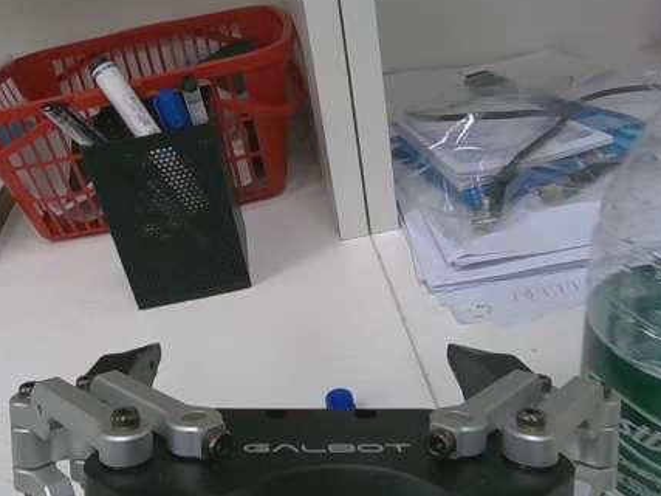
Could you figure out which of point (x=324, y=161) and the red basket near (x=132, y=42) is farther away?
red basket near (x=132, y=42)
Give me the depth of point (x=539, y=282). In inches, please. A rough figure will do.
13
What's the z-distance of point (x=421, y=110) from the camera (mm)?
430
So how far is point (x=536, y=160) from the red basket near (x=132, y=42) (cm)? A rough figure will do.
36
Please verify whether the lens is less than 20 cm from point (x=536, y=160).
Nope.
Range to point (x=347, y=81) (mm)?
346
